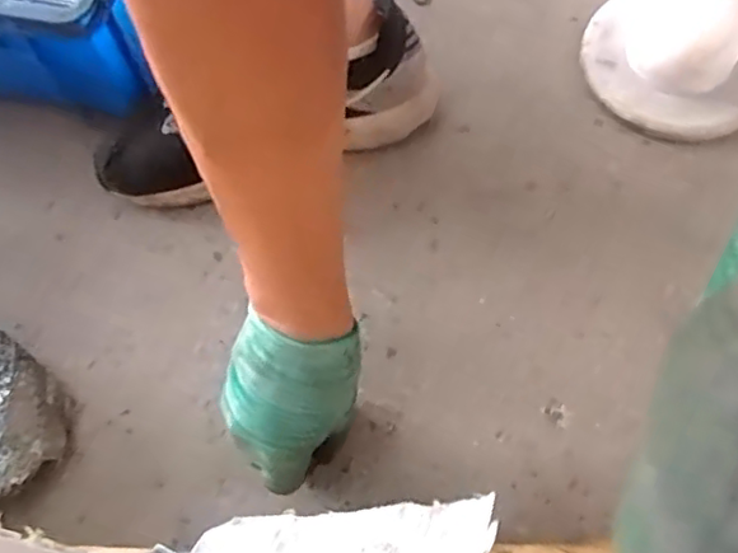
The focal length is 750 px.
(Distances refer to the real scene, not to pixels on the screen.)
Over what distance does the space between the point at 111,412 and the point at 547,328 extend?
0.346 meters

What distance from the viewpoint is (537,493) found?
52.6 cm

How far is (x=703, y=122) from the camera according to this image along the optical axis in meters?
0.644

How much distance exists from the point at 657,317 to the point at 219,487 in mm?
362

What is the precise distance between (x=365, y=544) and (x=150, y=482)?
0.750 feet

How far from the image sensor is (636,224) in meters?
0.618

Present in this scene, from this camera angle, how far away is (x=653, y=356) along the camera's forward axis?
568 mm

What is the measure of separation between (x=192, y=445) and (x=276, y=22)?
362mm

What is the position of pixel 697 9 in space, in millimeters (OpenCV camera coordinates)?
(261, -211, 590)

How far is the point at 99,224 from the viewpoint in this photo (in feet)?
2.191

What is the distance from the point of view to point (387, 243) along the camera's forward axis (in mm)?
625

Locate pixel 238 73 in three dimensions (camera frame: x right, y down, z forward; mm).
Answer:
(-54, -85, 322)

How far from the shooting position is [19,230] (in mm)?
668

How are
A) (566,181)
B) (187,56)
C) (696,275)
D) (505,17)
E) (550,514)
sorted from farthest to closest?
(505,17) > (566,181) > (696,275) > (550,514) > (187,56)

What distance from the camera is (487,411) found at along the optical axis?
56.0 centimetres

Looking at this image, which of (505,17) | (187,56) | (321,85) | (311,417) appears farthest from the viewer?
(505,17)

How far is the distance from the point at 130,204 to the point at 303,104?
366 mm

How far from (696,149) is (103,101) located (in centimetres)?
53.0

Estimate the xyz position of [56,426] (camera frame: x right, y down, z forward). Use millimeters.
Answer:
(-232, 113, 569)

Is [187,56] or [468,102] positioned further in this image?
[468,102]

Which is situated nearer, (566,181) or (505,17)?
(566,181)

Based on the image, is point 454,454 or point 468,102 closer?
point 454,454

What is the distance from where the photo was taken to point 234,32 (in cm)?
31.1
